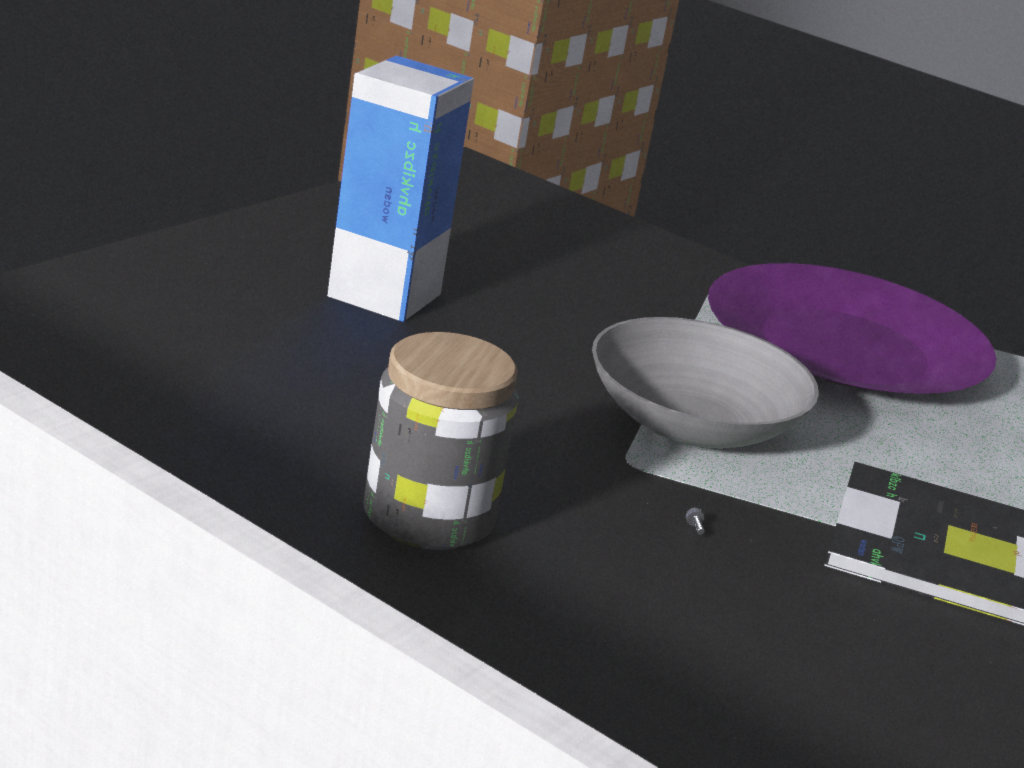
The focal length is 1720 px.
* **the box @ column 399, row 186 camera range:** 1.3 meters
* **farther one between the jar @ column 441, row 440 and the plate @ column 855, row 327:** the plate
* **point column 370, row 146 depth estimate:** 1.3 meters
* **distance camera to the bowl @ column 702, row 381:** 1.3 meters
